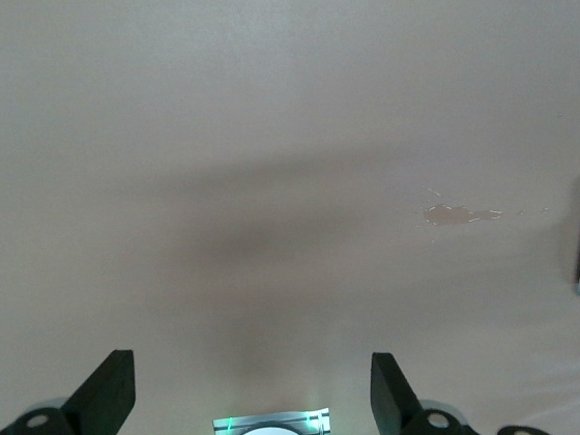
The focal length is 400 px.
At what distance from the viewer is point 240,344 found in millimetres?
625

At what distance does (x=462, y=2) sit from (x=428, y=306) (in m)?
0.421

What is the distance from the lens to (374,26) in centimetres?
48.6

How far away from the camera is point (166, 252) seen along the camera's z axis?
1.856 feet

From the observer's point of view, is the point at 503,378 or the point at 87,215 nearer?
the point at 87,215

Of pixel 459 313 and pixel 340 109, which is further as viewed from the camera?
pixel 459 313

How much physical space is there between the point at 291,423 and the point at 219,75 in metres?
0.567

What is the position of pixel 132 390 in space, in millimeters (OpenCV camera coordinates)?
(-60, 65, 150)

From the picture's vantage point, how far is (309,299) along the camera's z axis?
0.606m

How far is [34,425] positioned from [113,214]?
480mm

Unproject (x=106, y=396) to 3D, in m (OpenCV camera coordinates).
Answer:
(-0.058, 0.056, 0.125)

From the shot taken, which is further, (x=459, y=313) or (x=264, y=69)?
(x=459, y=313)

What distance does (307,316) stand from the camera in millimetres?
615

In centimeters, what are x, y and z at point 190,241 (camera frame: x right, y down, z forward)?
(-14.1, 3.4, 56.3)

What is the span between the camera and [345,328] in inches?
24.69

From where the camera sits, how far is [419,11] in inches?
19.06

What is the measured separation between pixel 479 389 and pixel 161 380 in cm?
52.6

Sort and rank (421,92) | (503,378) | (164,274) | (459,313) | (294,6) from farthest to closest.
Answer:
(503,378) → (459,313) → (164,274) → (421,92) → (294,6)

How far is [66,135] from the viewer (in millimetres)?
504

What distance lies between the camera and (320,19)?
0.480 meters

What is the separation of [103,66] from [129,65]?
33 mm

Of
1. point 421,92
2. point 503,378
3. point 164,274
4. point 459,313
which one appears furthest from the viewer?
point 503,378

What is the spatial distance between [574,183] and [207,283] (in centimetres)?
54.2
